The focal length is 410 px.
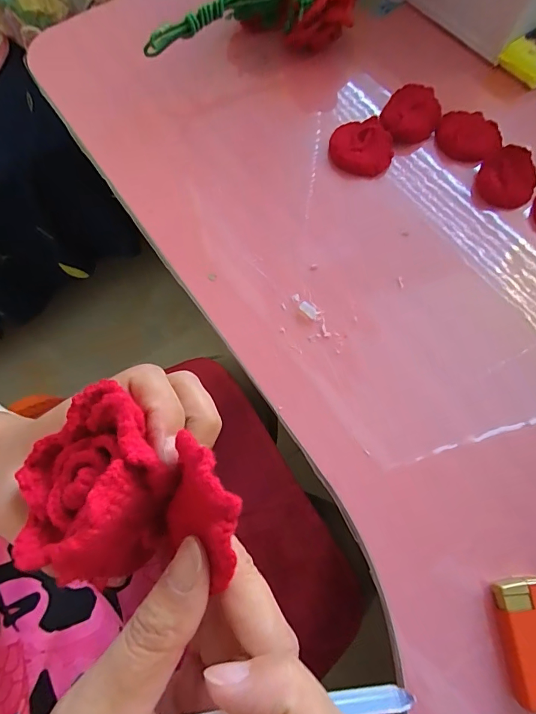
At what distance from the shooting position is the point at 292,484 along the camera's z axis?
0.511 m

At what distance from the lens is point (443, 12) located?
374 millimetres

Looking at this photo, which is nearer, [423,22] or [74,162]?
[423,22]

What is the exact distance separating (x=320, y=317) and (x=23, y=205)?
31.23 inches

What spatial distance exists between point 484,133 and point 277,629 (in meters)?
0.383

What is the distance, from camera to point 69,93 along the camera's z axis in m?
0.389

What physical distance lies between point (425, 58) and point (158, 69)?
0.263m

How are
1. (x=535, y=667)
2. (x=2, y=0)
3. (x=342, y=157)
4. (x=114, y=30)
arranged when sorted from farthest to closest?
1. (x=2, y=0)
2. (x=114, y=30)
3. (x=342, y=157)
4. (x=535, y=667)

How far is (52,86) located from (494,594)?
541 millimetres

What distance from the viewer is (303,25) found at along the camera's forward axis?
1.132 feet

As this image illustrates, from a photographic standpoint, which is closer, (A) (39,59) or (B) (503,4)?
(B) (503,4)

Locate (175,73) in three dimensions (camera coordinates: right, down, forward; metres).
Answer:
(-0.087, -0.270, 0.386)

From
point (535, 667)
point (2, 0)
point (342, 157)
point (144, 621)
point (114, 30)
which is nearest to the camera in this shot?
point (144, 621)

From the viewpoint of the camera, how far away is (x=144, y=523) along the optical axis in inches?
5.88

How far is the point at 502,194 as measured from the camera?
0.316m

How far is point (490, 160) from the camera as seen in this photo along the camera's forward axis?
31.9 cm

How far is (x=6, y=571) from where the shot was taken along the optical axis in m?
0.308

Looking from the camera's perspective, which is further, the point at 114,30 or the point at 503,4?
the point at 114,30

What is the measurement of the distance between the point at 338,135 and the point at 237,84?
0.158 m

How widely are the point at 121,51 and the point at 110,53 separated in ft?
0.041

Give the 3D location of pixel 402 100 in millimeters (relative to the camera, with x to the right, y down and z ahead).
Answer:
(114, -217, 343)

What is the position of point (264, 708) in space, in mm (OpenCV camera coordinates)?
(-1, 93, 107)

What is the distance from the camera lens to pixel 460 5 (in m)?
0.362
